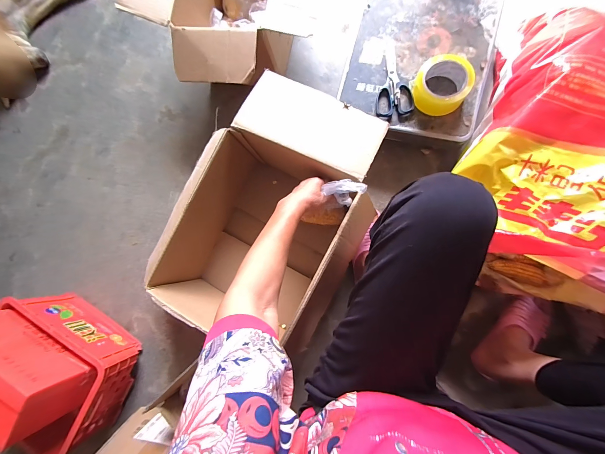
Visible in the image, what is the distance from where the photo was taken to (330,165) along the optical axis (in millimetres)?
497

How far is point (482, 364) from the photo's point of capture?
1.803 ft

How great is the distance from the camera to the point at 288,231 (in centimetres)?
39.8

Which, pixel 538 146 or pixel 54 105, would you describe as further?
pixel 54 105

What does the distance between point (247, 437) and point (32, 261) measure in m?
1.06

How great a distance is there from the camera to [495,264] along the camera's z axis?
0.57m

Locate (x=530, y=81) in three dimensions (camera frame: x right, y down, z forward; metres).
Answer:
(0.424, -0.270, 0.475)

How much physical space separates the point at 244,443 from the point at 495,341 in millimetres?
574

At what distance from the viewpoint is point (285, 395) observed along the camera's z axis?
264mm

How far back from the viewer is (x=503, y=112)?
0.51 m

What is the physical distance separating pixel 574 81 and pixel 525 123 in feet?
0.28

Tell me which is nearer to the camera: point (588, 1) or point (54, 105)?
point (588, 1)

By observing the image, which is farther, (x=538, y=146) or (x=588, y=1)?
(x=588, y=1)

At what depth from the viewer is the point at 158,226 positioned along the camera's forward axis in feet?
2.52

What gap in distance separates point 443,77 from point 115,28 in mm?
1026

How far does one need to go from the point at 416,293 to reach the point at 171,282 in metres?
0.55

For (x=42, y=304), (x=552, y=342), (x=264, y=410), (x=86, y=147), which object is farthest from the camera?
(x=86, y=147)

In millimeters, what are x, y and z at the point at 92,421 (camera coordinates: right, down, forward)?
(-527, 488, 642)

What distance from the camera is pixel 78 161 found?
826 millimetres

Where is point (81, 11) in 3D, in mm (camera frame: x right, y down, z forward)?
(-760, -744, 881)

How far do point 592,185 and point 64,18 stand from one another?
1.53 metres

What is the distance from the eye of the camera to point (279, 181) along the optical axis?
704 mm

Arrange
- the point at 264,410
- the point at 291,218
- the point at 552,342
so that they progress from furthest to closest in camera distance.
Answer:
the point at 552,342, the point at 291,218, the point at 264,410
